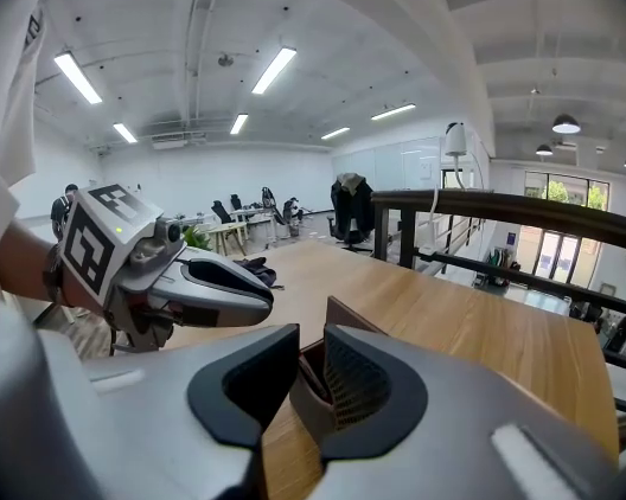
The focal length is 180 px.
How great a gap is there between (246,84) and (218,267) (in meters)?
4.574

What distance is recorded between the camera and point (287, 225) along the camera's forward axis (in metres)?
4.129

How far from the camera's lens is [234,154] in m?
4.887

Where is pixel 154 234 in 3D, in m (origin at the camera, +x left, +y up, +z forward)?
(0.152, 0.014, 0.138)

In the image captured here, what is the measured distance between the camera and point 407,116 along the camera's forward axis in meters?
3.713

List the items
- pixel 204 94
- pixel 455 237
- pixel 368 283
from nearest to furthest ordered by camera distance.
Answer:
pixel 368 283
pixel 455 237
pixel 204 94

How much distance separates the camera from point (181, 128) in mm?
3557

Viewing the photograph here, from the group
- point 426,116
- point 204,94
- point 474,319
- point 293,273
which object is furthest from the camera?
point 426,116

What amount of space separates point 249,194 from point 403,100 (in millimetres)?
5214

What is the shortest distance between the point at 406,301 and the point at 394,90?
5112mm

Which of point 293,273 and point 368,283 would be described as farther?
point 293,273

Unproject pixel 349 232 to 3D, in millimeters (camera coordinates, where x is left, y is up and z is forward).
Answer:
(-454, 215, 2197)

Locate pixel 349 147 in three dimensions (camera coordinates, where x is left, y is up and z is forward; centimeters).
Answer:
(-121.7, 345.3, 540.8)

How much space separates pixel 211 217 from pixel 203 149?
8.913ft

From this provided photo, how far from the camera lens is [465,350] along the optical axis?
0.243 m

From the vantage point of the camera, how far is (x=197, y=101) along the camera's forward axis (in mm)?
2743

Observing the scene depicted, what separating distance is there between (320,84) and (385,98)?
5.733 feet

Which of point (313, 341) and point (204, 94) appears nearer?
point (313, 341)

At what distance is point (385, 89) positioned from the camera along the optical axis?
10.346ft

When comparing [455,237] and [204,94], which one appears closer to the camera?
[455,237]

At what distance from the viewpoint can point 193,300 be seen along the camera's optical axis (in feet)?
0.416

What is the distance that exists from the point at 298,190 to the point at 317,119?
2.472 metres

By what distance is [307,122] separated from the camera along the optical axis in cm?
514.9
